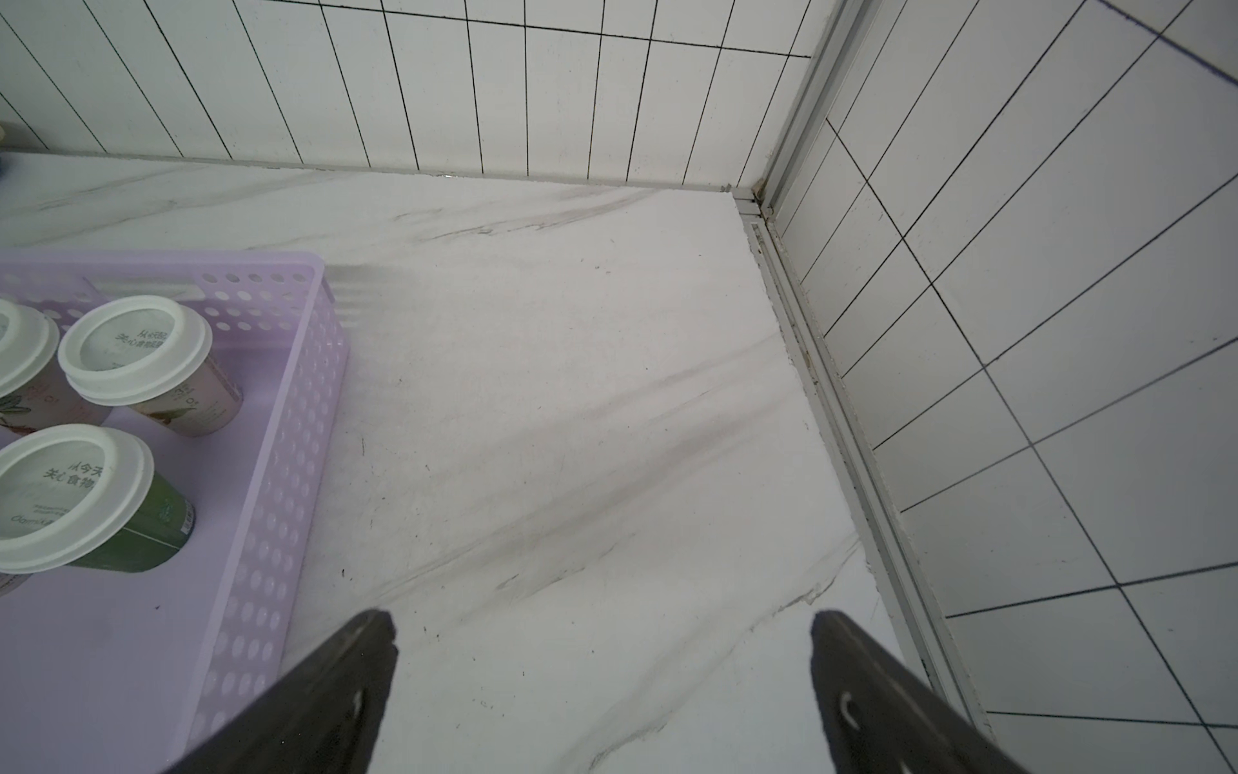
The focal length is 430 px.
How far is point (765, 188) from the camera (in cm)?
57.8
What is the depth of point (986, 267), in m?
0.322
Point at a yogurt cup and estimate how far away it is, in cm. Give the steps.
Position in the image: (92, 509)
Opposite edges: (95, 427), (98, 568)
Size in the image = sqrt((98 - 95)**2 + (568 - 427)**2) = 141 px
True size ~ 7.4 cm
Distance = focal length * true size / size in the image = 430 * 7.4 / 141 = 22.6 cm
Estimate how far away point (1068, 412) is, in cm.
27.2
